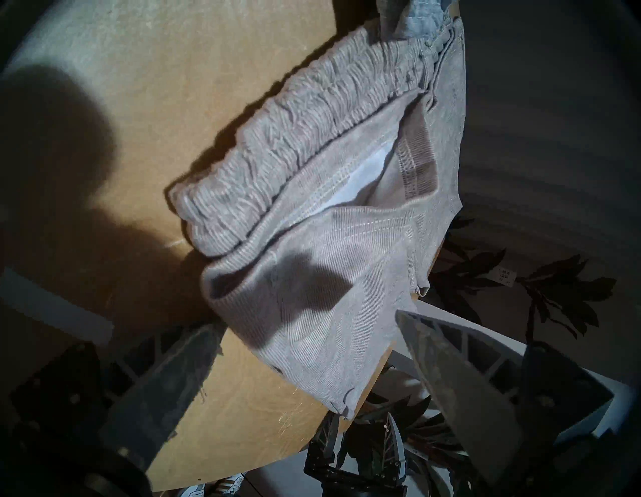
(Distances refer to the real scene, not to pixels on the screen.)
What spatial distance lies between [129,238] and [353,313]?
7.91 inches

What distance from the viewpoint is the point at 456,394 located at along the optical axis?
0.220 feet

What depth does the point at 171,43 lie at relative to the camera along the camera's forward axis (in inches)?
2.43

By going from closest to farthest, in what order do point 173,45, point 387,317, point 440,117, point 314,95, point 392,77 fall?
point 173,45
point 314,95
point 392,77
point 440,117
point 387,317

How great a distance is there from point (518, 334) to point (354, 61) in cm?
140.7

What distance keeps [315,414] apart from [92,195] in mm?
333

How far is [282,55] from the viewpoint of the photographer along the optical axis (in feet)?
0.31

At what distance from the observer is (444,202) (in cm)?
45.2

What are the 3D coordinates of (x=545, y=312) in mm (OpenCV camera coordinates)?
(1071, 306, 950)

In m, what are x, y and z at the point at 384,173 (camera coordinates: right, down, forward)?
(0.042, -0.045, 0.147)

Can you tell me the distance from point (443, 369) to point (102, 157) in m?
0.12

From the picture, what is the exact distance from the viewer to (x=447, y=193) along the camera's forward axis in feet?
1.46

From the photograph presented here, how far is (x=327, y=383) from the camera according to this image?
0.723ft

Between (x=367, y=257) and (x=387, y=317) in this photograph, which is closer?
(x=367, y=257)

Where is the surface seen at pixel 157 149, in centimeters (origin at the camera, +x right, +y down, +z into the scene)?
(-5.1, -3.1, 7.2)

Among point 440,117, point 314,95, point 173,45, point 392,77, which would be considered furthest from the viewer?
point 440,117

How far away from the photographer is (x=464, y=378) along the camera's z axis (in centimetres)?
6.4

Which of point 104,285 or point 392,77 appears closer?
point 104,285

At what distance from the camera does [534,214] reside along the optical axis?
38.29 inches

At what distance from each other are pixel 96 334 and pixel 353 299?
0.19 metres

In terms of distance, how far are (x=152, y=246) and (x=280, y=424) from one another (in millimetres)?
221

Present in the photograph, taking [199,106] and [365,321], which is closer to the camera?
[199,106]

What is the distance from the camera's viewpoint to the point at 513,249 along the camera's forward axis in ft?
3.96
